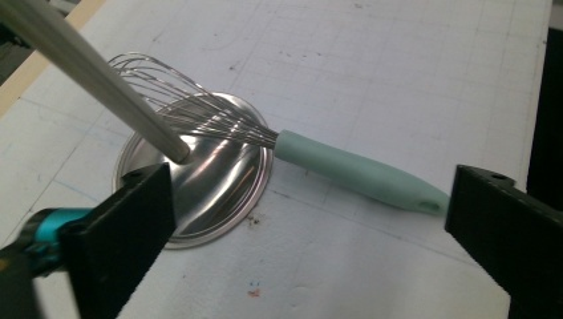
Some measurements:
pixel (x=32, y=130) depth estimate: 314 millimeters
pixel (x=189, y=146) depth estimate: 251 millimeters
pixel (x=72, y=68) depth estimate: 143 millimeters
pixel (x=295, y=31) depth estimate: 301 millimeters
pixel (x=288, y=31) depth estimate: 303 millimeters
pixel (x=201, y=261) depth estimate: 219 millimeters
